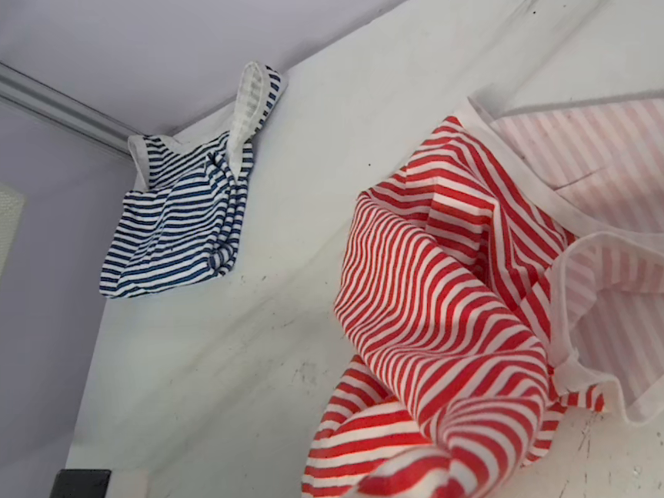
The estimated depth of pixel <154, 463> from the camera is 54.1 centimeters.
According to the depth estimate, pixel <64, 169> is 77.0 centimeters from the camera.
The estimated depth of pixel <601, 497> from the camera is 23.5 centimeters.
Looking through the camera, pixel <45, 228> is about 74.3 centimeters away.
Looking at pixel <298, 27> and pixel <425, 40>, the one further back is pixel <298, 27>.
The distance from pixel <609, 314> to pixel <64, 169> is 72.4 centimeters.
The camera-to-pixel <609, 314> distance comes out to 24.9 centimeters.
